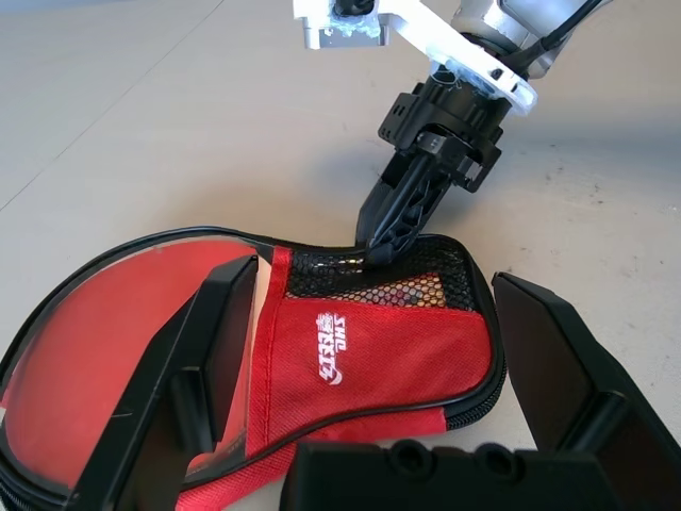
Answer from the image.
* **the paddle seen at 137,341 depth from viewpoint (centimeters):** 24.9
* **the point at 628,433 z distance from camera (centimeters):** 7.5
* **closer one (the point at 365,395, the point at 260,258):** point at 365,395
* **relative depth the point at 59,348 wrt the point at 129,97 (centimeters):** -22.4
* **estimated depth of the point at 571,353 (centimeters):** 8.5
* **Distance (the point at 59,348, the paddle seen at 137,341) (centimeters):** 5.0
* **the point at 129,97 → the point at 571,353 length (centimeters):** 52.6
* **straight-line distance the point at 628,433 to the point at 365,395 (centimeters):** 13.5
